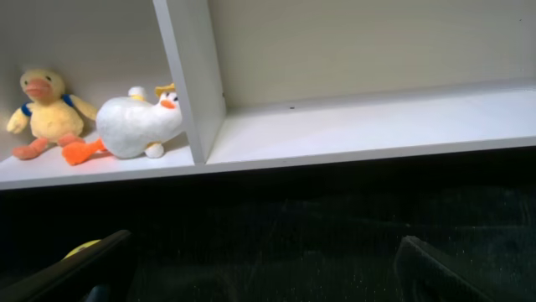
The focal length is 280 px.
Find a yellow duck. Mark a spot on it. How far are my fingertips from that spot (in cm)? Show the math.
Where the fingertips would meet: pixel (267, 238), depth ≈ 9.9 cm
Yellow duck: pixel (56, 124), depth ≈ 39.9 cm
Forward = object depth − fingertip depth = 39.9 − 9.9 = 30.0 cm
Right of the fingertips ≈ -30.8 cm
Down from the fingertips ≈ -7.3 cm
Distance = √(forward² + right² + down²) = √(30.0² + (-30.8)² + (-7.3)²) = 43.6 cm
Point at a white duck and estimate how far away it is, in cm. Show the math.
Location: (138, 125)
Edges: (119, 98), (124, 158)
Apparent size = √((124 − 119)² + (158 − 98)²) = 60 px
Actual size ≈ 7.3 cm
Depth = focal length × actual size / apparent size = 280 × 7.3 / 60 = 34.1 cm
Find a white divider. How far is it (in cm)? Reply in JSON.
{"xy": [182, 15], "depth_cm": 27.9}
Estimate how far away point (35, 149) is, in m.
0.391
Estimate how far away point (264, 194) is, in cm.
40.3
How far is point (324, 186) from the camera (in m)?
0.400
